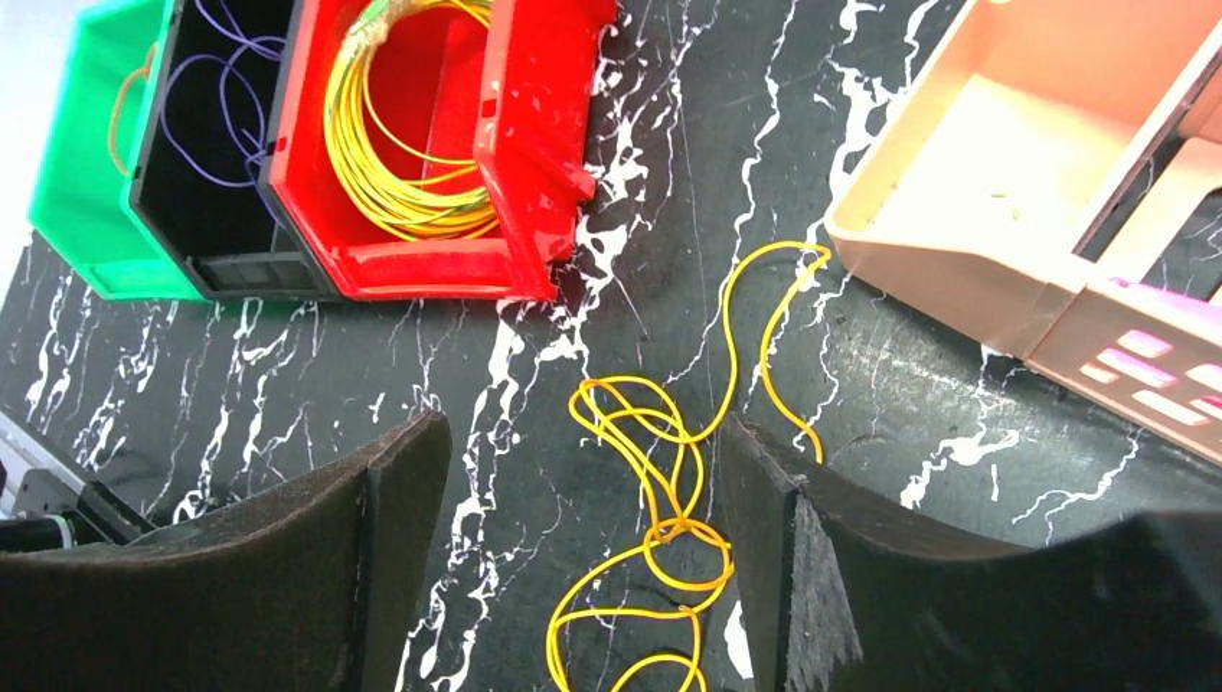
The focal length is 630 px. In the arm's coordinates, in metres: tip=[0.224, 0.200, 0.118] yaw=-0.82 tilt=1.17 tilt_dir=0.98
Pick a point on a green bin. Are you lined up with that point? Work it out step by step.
Green bin: at (82, 216)
Going straight down, the gripper lands at: (721, 455)
Offset right in the picture ~ -0.389 m
Offset up in the picture ~ 0.165 m
Picture right, in the arm's axes = (cos(yaw), sin(yaw)) = (cos(-0.82), sin(-0.82)) = (0.682, -0.731)
Picture up, in the arm's axes = (-sin(yaw), cos(yaw)) = (0.731, 0.682)
Move = offset right * picture right + offset up * picture up = -0.389 * (0.682, -0.731) + 0.165 * (0.731, 0.682) = (-0.145, 0.397) m
New position = tip + move = (0.224, 0.200) + (-0.145, 0.397) = (0.079, 0.597) m
Length of the move = sqrt((-0.145)**2 + 0.397**2) = 0.423 m
Lined up (within 0.02 m)? 0.423 >= 0.02, so no
